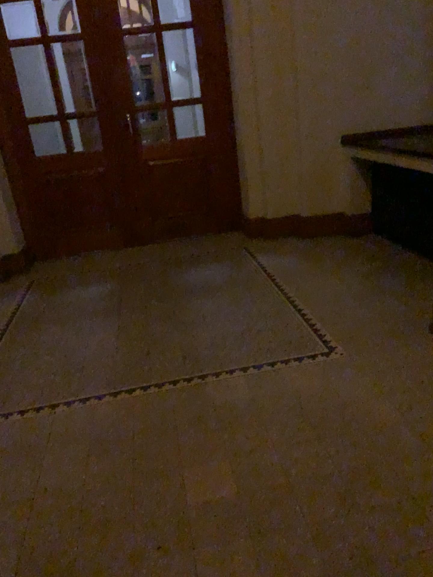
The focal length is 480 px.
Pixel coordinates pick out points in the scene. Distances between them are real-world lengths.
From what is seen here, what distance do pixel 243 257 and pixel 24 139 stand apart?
2.53 metres

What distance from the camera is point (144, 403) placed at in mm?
2482

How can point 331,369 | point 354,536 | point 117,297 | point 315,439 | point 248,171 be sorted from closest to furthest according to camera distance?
1. point 354,536
2. point 315,439
3. point 331,369
4. point 117,297
5. point 248,171

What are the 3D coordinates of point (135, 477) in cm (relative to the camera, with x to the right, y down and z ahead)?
(-33, 80, 197)

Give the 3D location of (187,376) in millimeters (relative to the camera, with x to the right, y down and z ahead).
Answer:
(-158, 526, 2682)

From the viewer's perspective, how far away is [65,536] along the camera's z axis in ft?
5.68

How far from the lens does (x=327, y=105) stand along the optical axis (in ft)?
14.8

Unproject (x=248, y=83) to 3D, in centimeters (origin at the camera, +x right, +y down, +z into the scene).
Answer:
(31, -188, 455)

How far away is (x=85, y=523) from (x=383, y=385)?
1492 mm

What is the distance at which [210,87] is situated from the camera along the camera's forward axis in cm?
497

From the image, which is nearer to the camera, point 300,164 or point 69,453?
point 69,453

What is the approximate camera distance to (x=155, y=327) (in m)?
3.32

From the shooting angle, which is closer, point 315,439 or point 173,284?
point 315,439

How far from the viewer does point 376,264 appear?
402cm

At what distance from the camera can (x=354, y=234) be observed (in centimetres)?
480

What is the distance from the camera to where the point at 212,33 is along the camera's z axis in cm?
474

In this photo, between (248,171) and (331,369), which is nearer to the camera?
(331,369)

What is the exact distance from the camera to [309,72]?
14.5 feet

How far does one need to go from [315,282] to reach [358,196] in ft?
4.55

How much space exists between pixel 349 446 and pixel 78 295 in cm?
276

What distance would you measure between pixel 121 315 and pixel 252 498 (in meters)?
2.03

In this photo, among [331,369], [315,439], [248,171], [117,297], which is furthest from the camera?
[248,171]

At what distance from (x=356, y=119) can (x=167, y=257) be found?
2.25 meters
